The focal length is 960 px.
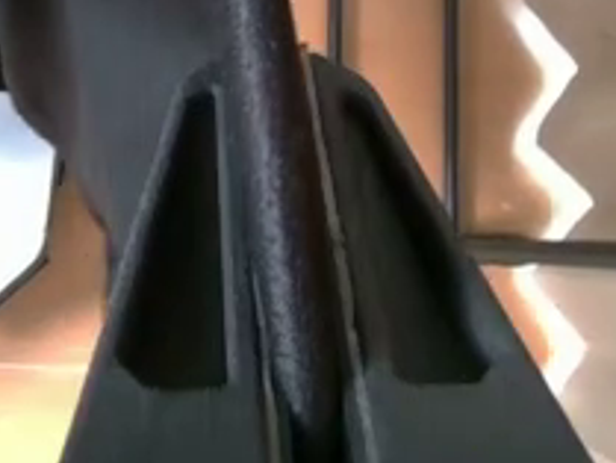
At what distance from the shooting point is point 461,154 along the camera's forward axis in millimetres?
1313

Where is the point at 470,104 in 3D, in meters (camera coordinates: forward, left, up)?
(1.313, -0.217, 0.175)

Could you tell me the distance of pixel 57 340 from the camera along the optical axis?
121.3 cm

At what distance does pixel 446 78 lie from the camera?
1.303m

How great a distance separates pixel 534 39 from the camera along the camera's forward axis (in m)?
1.322

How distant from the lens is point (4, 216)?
93.1cm

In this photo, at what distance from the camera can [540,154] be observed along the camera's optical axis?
132.8cm

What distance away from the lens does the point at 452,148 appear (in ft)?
4.301

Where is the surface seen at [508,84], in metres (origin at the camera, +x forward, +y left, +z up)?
(1.321, -0.270, 0.204)

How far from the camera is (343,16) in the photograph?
128.0cm

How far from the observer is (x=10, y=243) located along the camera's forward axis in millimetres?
935
